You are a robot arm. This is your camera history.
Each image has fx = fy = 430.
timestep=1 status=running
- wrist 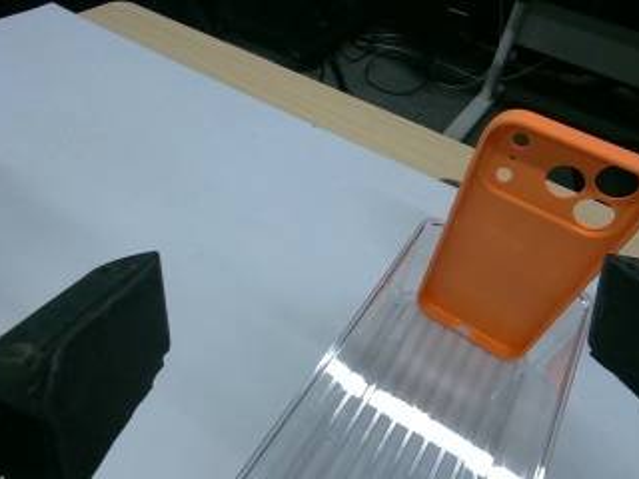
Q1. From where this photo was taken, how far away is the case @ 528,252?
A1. about 22.1 centimeters

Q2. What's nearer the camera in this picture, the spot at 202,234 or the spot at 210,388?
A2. the spot at 210,388

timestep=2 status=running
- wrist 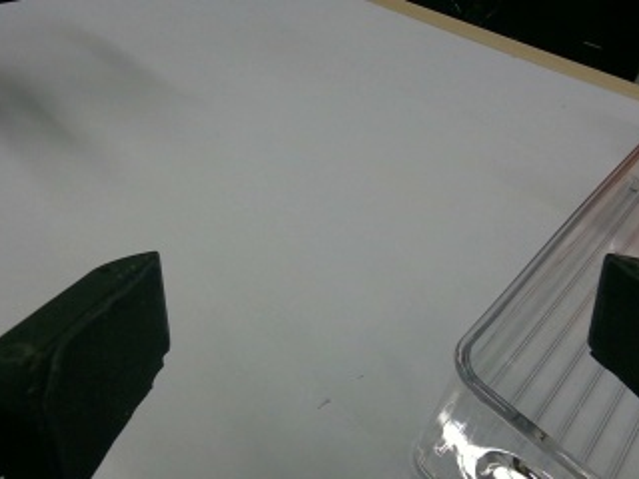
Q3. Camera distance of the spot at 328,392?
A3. about 17.8 centimeters

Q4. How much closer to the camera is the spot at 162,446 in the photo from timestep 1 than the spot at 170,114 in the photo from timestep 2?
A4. 8.7 centimeters

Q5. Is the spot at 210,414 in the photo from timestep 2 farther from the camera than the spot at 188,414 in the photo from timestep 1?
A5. no

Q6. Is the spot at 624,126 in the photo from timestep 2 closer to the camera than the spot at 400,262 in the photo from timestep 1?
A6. no

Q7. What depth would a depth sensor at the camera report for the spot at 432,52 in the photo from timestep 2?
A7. about 41.5 centimeters

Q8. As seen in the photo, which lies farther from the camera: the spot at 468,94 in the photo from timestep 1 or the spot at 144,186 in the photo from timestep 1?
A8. the spot at 468,94 in the photo from timestep 1

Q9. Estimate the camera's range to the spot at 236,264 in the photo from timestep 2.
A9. about 22.4 centimeters

